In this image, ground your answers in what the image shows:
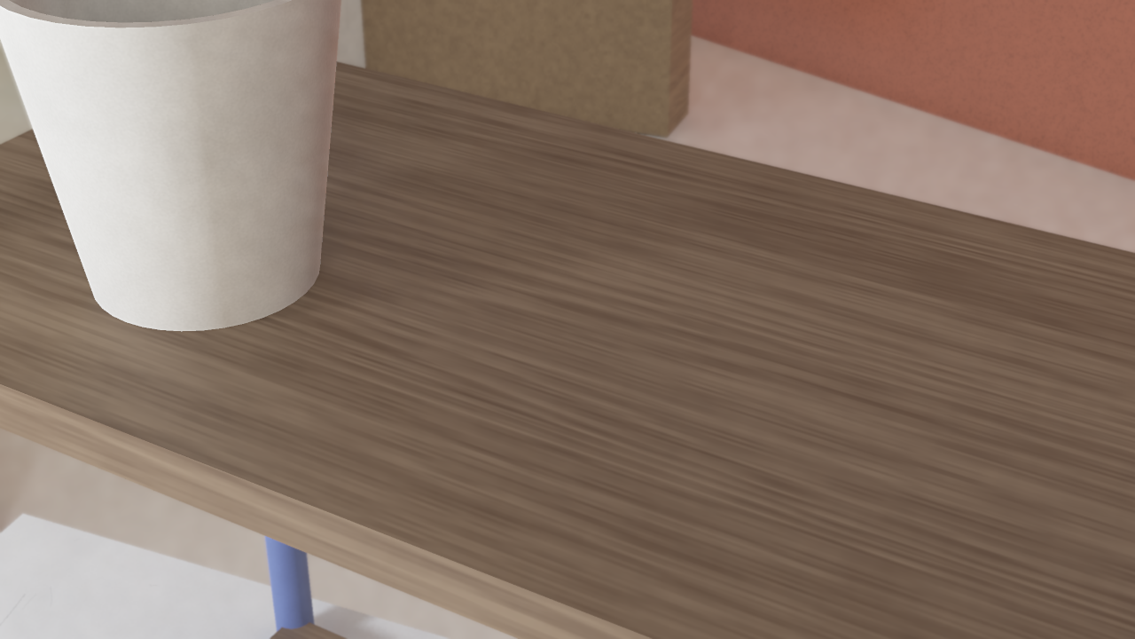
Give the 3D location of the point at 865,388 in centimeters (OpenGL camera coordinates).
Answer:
(6.7, -1.5, -36.9)

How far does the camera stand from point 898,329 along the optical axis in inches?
15.39

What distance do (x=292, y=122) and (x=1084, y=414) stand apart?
0.187m

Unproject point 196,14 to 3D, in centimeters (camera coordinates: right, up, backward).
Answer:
(-9.4, 7.7, -41.5)

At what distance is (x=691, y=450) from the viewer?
0.349 meters

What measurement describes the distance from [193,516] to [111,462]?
4.949ft

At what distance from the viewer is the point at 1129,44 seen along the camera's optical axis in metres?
2.456

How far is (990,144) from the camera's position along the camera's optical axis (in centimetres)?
265.1

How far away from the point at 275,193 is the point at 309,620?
345 millimetres

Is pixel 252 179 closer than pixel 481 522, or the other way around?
pixel 481 522

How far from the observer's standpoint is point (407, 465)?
0.345 m

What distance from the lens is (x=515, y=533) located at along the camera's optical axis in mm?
325

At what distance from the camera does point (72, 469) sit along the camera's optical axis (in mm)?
1901

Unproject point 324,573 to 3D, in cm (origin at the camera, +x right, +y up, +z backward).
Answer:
(-25.8, -26.9, -174.1)

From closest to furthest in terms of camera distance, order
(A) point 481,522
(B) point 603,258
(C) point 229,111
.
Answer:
(A) point 481,522 < (C) point 229,111 < (B) point 603,258

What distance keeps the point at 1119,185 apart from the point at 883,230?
7.323ft

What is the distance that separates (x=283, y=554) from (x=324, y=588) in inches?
42.73

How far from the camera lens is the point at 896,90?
9.135 ft

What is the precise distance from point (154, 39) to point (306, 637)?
38.5 centimetres

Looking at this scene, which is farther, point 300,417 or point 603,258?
point 603,258

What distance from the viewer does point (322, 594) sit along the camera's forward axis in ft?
5.621

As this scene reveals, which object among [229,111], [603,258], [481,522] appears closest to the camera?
[481,522]
